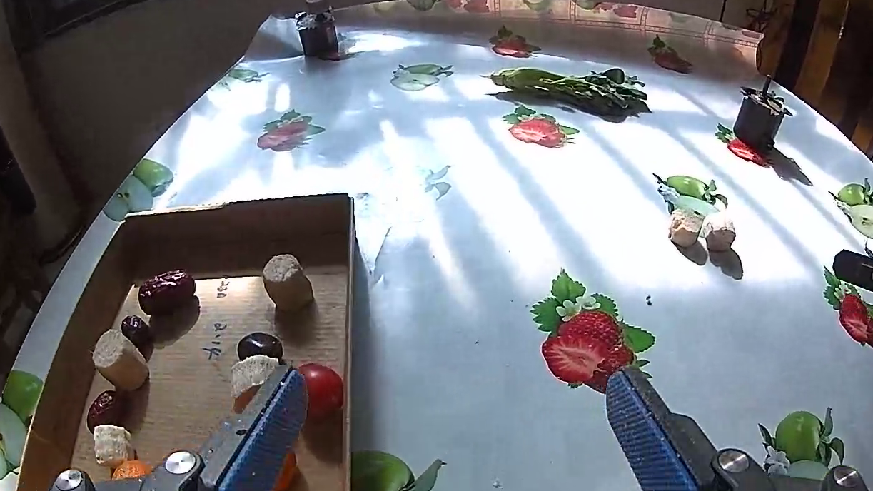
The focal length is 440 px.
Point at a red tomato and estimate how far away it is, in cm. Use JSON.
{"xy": [325, 385], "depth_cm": 20.6}
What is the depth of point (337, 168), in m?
0.382
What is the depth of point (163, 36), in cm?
111.3
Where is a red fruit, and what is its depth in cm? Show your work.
Location: (536, 130)
Edge pixels: (513, 125), (565, 137)
Size in the image = √((565 − 513)² + (137 − 125)²) = 53 px
Physical size ≈ 5.5 cm
Depth = focal length × physical size ÷ size in the image = 440 × 5.5 ÷ 53 = 45.7 cm
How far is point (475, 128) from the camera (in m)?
0.433
